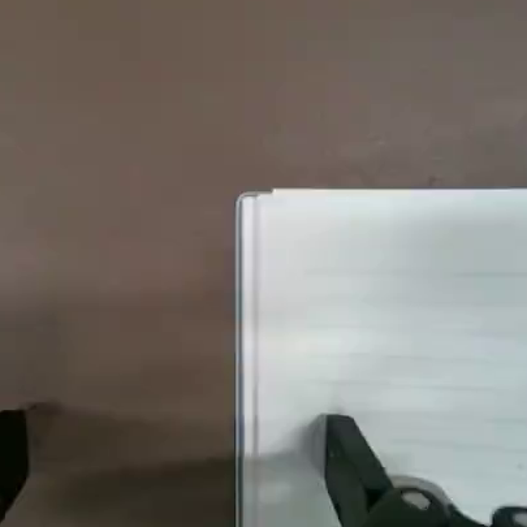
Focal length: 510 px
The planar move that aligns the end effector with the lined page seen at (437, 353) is 8 cm to the right and 2 cm up.
